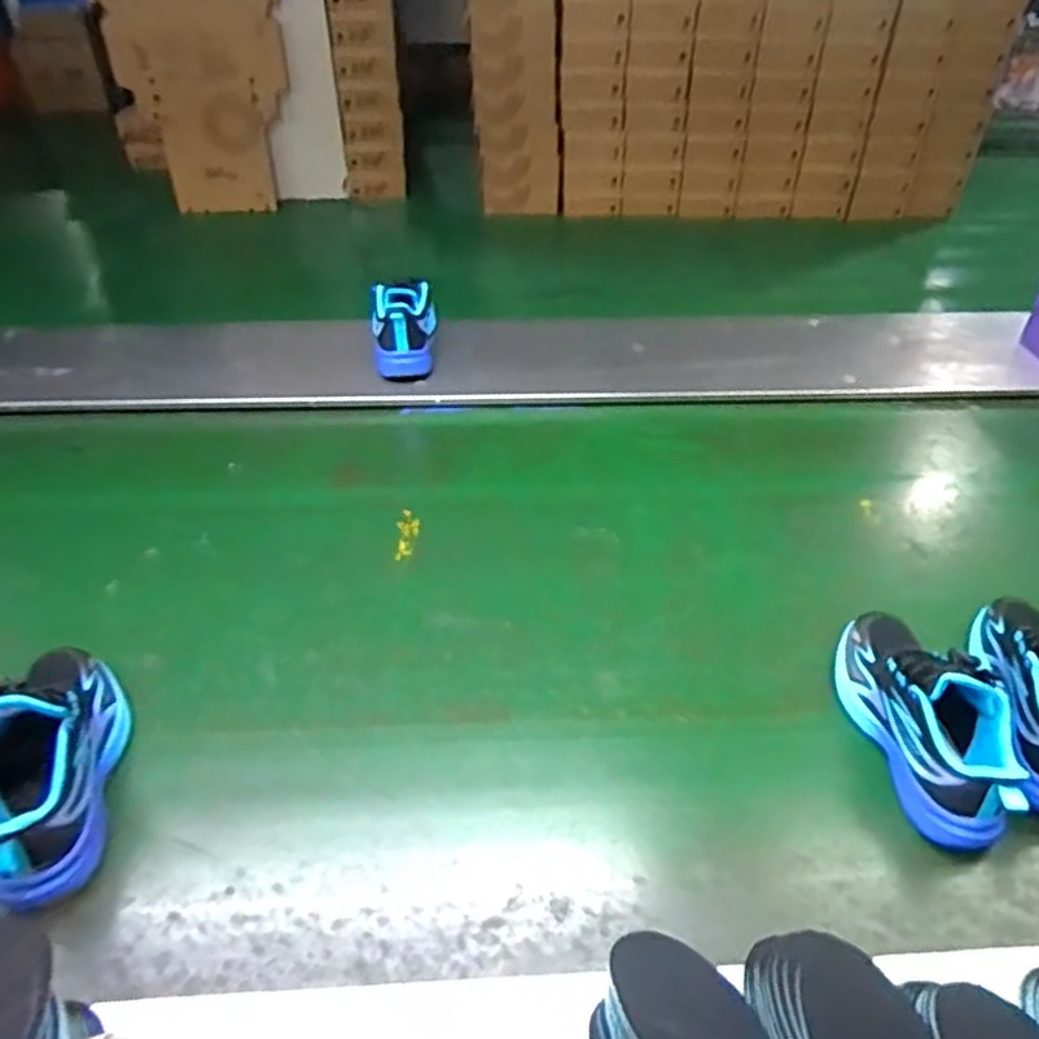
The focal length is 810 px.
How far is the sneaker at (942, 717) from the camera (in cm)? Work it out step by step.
Opposite edges: (860, 615), (994, 844)
Physical size across the view ≈ 25.1 cm
Size in the image = √((994 − 860)² + (844 − 615)²) = 265 px
Depth = focal length × physical size ÷ size in the image = 810 × 25.1 ÷ 265 = 76.7 cm
